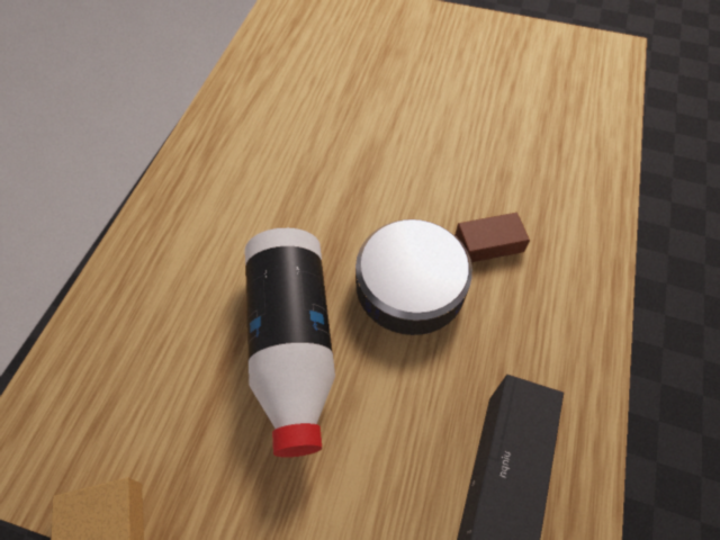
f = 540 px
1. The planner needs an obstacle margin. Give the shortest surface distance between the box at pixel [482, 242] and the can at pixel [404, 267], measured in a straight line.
Around 7 mm
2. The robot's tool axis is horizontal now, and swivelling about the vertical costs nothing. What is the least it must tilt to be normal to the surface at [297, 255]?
Around 65 degrees
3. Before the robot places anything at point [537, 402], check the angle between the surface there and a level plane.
Around 0 degrees
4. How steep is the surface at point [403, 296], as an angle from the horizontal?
Around 0 degrees
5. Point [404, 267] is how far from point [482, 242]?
Around 72 mm
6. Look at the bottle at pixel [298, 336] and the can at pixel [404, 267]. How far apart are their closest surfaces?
Around 23 mm
